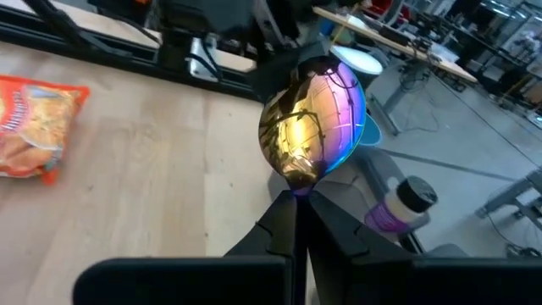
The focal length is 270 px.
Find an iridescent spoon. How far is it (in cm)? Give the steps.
Pixel: (313, 115)
Edge pixels: (268, 161), (358, 81)
Size in pixels = √((358 − 268)² + (161 − 81)²) = 120 px
Actual size ≈ 5.1 cm
Distance from the camera = focal length × actual size / size in pixels = 270 × 5.1 / 120 = 11.5 cm
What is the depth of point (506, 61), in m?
4.982
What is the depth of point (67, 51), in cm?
42.3
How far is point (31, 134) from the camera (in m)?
0.273
